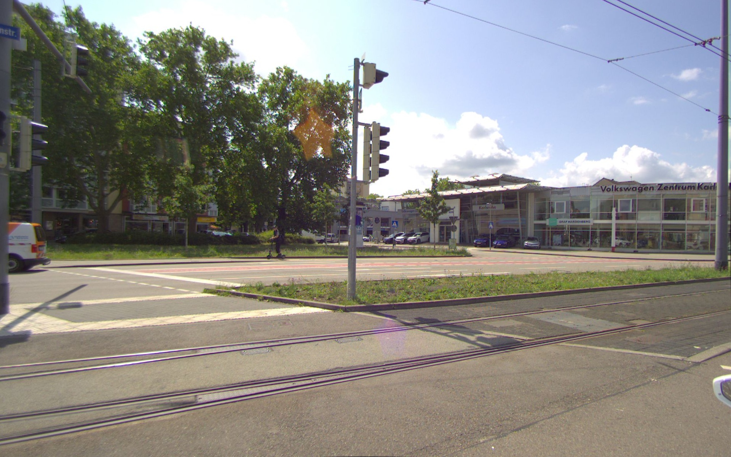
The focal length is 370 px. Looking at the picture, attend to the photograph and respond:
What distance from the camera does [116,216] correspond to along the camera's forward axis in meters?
49.9

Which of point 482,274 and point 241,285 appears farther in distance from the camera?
point 482,274

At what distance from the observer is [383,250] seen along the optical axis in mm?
31400

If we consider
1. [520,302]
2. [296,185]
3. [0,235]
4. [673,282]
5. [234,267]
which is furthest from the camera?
[296,185]

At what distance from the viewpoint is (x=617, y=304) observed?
8193mm

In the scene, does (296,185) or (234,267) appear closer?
(234,267)

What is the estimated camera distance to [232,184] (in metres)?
42.2

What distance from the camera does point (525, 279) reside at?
1124 centimetres

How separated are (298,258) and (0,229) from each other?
16.7 m

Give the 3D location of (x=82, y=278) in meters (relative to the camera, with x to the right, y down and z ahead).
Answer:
(-9.26, 1.47, 12.12)

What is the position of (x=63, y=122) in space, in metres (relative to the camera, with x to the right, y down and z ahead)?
(-24.86, -8.54, 30.53)

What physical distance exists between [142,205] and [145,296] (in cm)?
3959

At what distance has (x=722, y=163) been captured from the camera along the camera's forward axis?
15.3m

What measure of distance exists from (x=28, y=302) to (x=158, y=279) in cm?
402

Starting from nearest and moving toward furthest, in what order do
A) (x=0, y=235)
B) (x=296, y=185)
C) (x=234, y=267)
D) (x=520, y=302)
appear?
(x=0, y=235) → (x=520, y=302) → (x=234, y=267) → (x=296, y=185)

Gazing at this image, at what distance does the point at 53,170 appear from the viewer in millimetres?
30834

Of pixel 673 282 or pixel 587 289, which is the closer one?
pixel 587 289

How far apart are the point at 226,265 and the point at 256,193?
18.8 metres

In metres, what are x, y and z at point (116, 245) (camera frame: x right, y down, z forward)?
(-20.71, 1.14, 30.87)

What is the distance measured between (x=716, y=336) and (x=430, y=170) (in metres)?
27.0

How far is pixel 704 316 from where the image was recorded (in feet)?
23.9

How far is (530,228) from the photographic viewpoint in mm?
48703

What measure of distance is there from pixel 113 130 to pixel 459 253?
29367mm
